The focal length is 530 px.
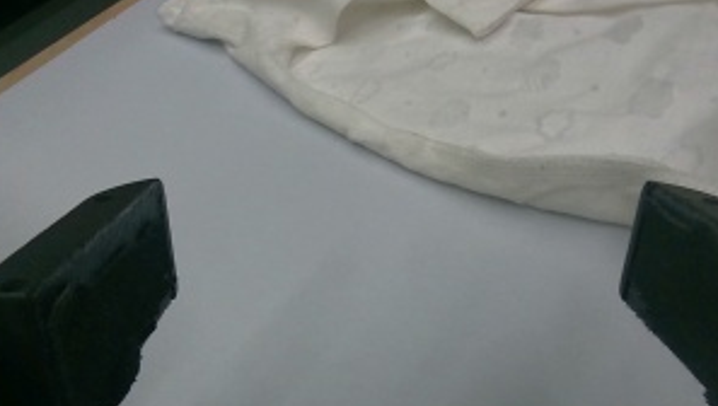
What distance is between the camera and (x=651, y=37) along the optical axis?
203 mm

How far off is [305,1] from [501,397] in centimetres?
23.4

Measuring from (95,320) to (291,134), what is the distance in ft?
0.568

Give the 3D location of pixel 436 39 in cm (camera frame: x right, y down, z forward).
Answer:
(3.7, -7.8, 25.6)

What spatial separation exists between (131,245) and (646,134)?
163 mm

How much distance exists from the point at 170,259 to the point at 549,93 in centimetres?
16.2

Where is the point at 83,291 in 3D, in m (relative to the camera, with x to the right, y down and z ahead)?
(-0.037, 0.012, 0.070)

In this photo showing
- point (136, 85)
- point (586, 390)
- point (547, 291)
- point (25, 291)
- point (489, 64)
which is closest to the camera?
point (25, 291)

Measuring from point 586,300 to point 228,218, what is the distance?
134 mm

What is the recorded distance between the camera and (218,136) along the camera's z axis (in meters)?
0.255

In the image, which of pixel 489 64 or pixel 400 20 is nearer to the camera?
pixel 489 64

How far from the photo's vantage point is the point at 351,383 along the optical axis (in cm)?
14.6

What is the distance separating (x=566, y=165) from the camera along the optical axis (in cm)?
15.6

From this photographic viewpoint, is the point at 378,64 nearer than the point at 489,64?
No

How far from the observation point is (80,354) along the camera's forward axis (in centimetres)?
6.9

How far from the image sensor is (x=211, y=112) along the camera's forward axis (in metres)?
0.272

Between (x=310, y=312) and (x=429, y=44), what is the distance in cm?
15.0

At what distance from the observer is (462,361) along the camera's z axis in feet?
0.464

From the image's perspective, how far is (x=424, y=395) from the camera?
13.8 cm

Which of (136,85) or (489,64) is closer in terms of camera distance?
(489,64)

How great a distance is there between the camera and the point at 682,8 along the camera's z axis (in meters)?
0.204

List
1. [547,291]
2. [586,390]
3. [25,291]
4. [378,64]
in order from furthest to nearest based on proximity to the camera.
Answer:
1. [378,64]
2. [547,291]
3. [586,390]
4. [25,291]

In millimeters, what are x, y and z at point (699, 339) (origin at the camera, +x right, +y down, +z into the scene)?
(52, 21, 78)
